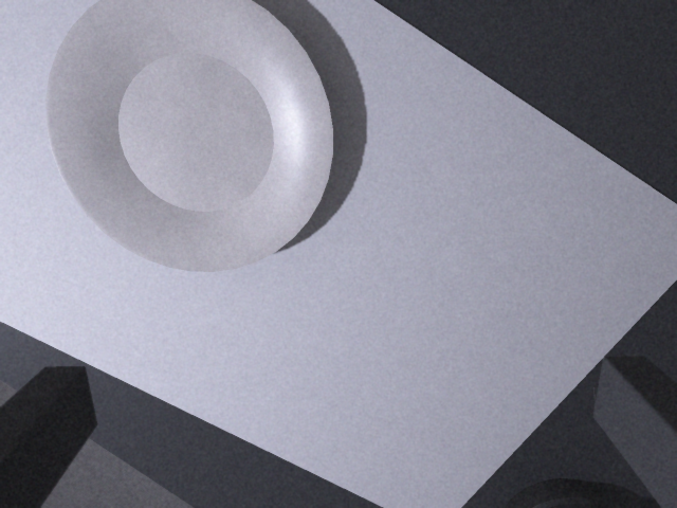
- How far does the plate located at (189, 129) sit from the spot at (550, 47)? A rough figure will do.
- Approximately 21 centimetres
- What's the depth of the plate located at (189, 129) in this frame? A rough figure will do.
- Approximately 30 centimetres
- How far from the camera would you say the spot at (229, 251) is? A rough figure will do.
- Approximately 32 centimetres
- Could you estimate how far the spot at (215, 68) is from the camera? A rough figure will do.
- Approximately 29 centimetres
- Is it the spot at (488, 135) or the spot at (441, 466) that's closer to the camera?
- The spot at (488, 135)
- the depth at the spot at (308, 315)? A rough figure will do.
- Approximately 35 centimetres
